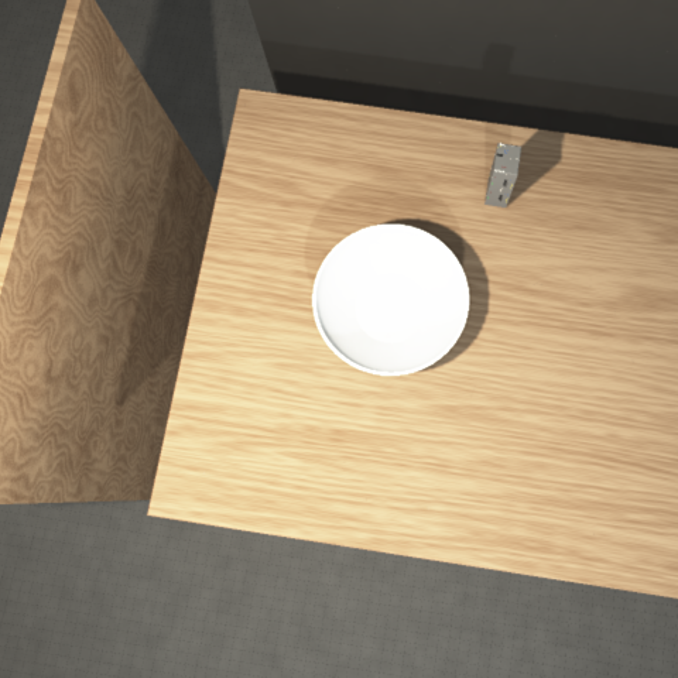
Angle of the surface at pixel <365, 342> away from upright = 54 degrees
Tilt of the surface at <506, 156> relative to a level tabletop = 0 degrees
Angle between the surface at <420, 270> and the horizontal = 37 degrees
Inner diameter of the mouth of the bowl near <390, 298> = 0.23 m
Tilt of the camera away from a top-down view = 13 degrees
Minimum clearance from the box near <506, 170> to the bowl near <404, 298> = 0.12 m
